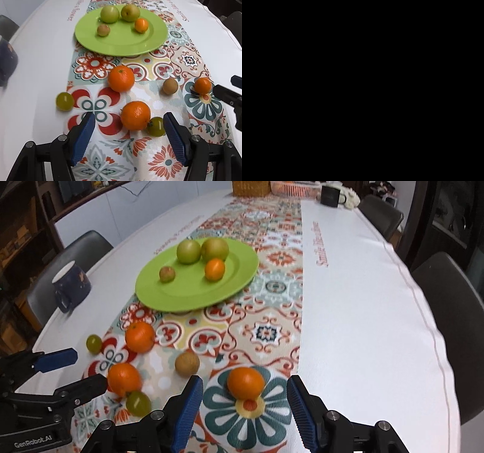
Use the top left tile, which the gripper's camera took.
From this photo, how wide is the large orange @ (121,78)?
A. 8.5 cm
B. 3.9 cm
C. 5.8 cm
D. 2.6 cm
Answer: B. 3.9 cm
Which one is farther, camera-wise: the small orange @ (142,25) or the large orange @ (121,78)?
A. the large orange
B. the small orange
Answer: B. the small orange
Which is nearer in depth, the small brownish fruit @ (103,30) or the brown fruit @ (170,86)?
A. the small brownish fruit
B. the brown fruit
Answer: B. the brown fruit
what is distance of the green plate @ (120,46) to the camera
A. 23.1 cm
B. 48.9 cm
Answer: A. 23.1 cm
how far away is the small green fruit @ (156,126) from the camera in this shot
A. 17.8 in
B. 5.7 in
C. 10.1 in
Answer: B. 5.7 in
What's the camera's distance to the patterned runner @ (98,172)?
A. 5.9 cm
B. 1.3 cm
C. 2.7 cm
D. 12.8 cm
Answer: D. 12.8 cm
